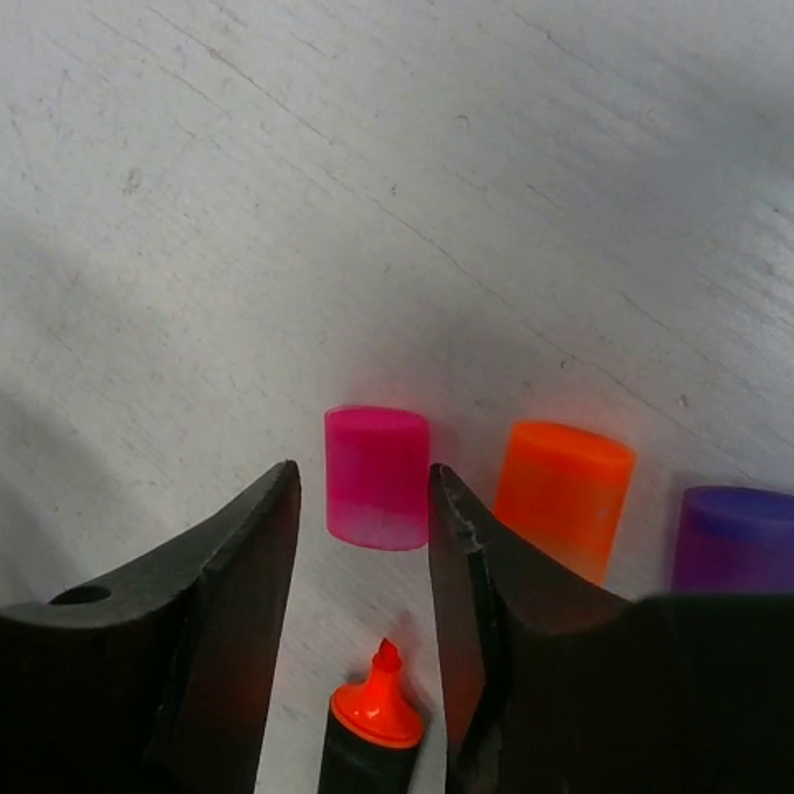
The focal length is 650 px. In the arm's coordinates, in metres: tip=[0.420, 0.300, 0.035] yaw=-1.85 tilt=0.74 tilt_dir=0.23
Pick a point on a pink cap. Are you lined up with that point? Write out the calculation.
Pink cap: pixel (376, 445)
Spot straight below the gripper: (366, 475)
Gap right in the picture ≈ 0.002 m
Gap up in the picture ≈ 0.007 m
Picture right, in the arm's axes = (cos(yaw), sin(yaw)) = (cos(-1.85), sin(-1.85)) = (-0.276, -0.961)
Picture up, in the arm's axes = (-sin(yaw), cos(yaw)) = (0.961, -0.276)
Move = gap right × picture right + gap up × picture up = 0.002 × (-0.276, -0.961) + 0.007 × (0.961, -0.276) = (0.006, -0.004) m
Target = tip + move = (0.420, 0.300) + (0.006, -0.004) = (0.426, 0.296) m
Distance to move = √(0.006² + (-0.004)²) = 0.007 m
Lined up (within 0.02 m)? 0.007 < 0.02, so yes
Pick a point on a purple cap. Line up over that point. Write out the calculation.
Purple cap: pixel (746, 538)
Spot straight below the gripper: (366, 475)
Gap right in the picture ≈ 0.079 m
Gap up in the picture ≈ 0.000 m
Picture right, in the arm's axes = (cos(yaw), sin(yaw)) = (cos(-1.85), sin(-1.85)) = (-0.276, -0.961)
Picture up, in the arm's axes = (-sin(yaw), cos(yaw)) = (0.961, -0.276)
Move = gap right × picture right + gap up × picture up = 0.079 × (-0.276, -0.961) + 0.000 × (0.961, -0.276) = (-0.022, -0.076) m
Target = tip + move = (0.420, 0.300) + (-0.022, -0.076) = (0.398, 0.224) m
Distance to move = √((-0.022)² + (-0.076)²) = 0.079 m
Lined up to begin with (within 0.02 m)? 0.079 ≥ 0.02, so no
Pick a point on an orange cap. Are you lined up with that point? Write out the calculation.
Orange cap: pixel (566, 475)
Spot straight below the gripper: (366, 475)
Gap right in the picture ≈ 0.045 m
Gap up in the picture ≈ 0.007 m
Picture right, in the arm's axes = (cos(yaw), sin(yaw)) = (cos(-1.85), sin(-1.85)) = (-0.276, -0.961)
Picture up, in the arm's axes = (-sin(yaw), cos(yaw)) = (0.961, -0.276)
Move = gap right × picture right + gap up × picture up = 0.045 × (-0.276, -0.961) + 0.007 × (0.961, -0.276) = (-0.006, -0.045) m
Target = tip + move = (0.420, 0.300) + (-0.006, -0.045) = (0.414, 0.255) m
Distance to move = √((-0.006)² + (-0.045)²) = 0.045 m
Lined up (within 0.02 m)? 0.045 ≥ 0.02, so no
